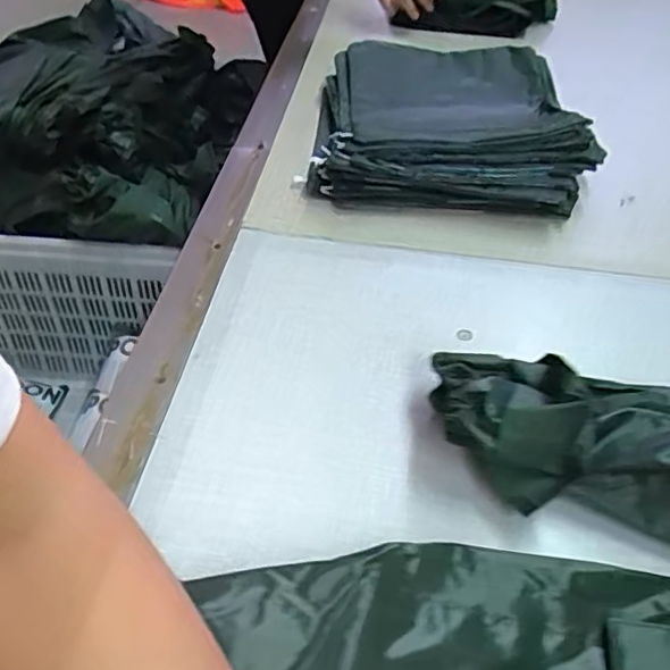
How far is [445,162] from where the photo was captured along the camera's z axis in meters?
0.705

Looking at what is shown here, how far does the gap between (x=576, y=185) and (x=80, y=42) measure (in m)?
1.187

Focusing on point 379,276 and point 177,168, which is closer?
point 379,276

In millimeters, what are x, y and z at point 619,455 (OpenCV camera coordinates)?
(196, 83, 441)

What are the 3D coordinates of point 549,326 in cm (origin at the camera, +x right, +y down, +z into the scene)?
(19.8, -0.8, 59.3)

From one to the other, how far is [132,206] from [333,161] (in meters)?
0.666

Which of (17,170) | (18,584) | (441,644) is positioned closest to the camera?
(18,584)

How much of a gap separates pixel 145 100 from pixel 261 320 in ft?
3.136

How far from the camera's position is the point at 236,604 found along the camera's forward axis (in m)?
0.350

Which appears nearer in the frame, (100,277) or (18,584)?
(18,584)

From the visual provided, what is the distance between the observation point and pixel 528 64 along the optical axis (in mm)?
930

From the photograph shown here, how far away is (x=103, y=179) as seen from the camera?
49.94 inches

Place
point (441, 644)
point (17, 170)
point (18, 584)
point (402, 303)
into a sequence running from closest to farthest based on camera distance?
point (18, 584)
point (441, 644)
point (402, 303)
point (17, 170)

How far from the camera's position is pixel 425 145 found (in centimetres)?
71.2

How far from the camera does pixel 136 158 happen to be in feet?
4.629

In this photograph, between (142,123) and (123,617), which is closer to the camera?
(123,617)

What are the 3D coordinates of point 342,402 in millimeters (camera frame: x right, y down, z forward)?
(6, 55, 522)

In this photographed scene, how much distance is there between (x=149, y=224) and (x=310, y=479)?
0.907 m

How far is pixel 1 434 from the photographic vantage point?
0.224m

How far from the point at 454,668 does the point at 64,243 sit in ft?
3.877

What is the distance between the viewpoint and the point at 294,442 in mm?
491

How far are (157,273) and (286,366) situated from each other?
2.710 feet

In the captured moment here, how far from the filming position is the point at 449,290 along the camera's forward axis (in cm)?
62.5
